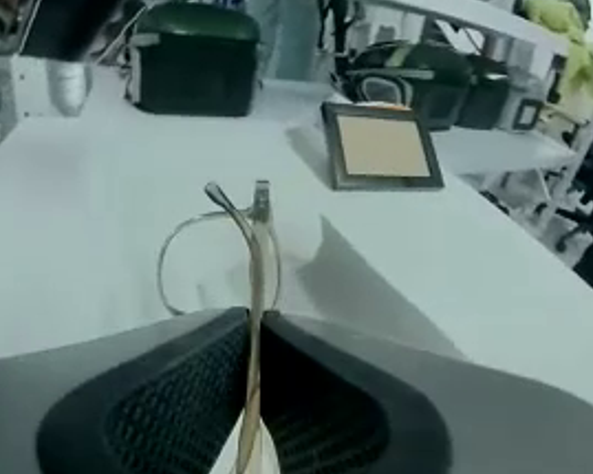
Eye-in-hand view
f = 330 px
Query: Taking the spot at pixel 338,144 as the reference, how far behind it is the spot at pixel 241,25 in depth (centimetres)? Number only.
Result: 24.1
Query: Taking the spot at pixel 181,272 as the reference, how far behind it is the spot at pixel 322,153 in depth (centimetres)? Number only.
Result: 19.1
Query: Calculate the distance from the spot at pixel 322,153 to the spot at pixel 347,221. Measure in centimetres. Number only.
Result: 14.1
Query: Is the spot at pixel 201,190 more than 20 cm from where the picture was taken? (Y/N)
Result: Y.
